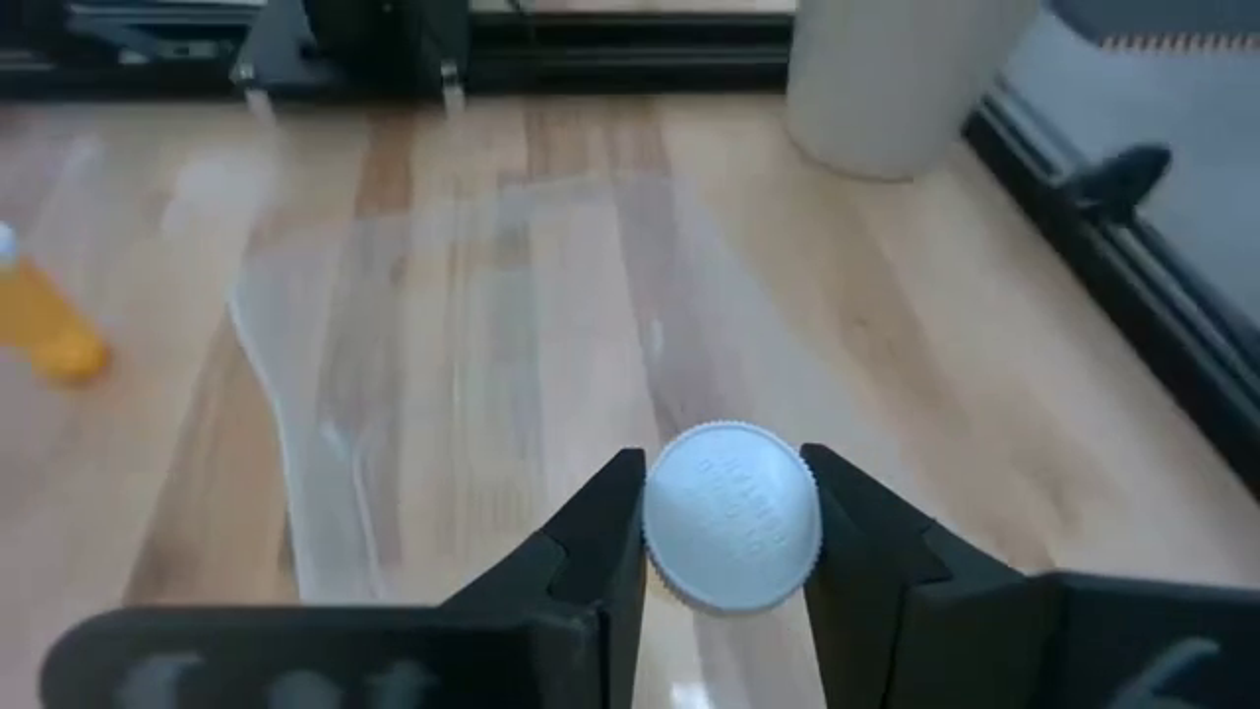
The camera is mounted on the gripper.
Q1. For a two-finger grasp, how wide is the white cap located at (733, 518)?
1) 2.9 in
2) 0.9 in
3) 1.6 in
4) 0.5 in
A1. 2)

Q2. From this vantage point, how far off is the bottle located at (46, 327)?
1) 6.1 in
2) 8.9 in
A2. 2)

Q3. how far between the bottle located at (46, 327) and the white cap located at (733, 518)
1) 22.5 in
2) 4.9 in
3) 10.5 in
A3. 3)

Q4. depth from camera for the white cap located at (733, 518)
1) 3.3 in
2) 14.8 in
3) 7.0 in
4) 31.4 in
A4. 1)

